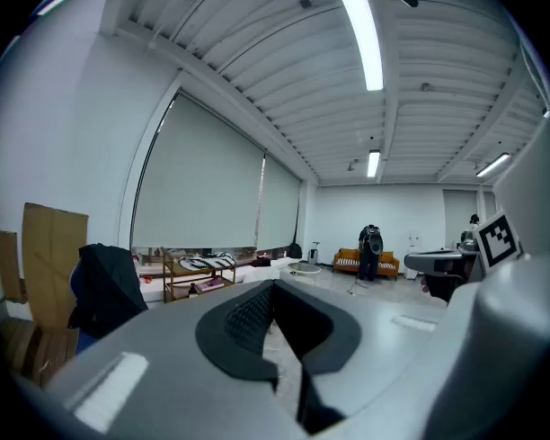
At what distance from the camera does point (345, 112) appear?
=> 1.590 m
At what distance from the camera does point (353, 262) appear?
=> 3.369 m
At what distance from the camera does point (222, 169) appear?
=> 1.706 m
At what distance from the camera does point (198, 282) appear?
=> 1.235 m
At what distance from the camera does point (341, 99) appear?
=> 1.378 m
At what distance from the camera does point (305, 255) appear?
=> 3.881 m
